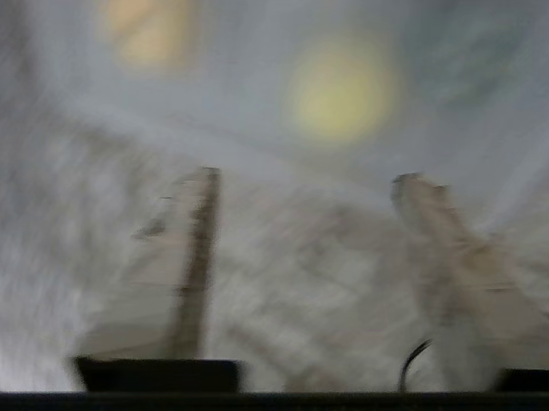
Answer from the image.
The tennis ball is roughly 0.073 metres across.
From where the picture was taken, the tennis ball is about 0.259 metres away.
